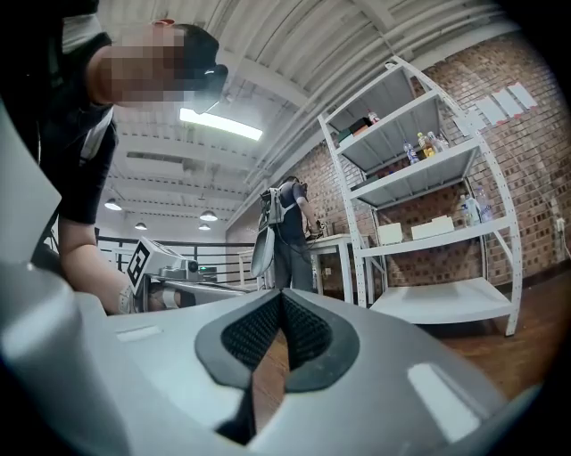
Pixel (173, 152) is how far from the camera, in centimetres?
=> about 188.3cm
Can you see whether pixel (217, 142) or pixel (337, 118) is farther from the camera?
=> pixel (217, 142)
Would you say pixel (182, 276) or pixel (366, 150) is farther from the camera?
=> pixel (366, 150)
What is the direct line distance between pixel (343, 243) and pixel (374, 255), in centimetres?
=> about 27.1cm
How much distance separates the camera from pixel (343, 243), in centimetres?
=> about 98.8cm
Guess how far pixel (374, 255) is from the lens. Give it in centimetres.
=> about 74.0cm
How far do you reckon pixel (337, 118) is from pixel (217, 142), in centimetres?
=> about 227.3cm
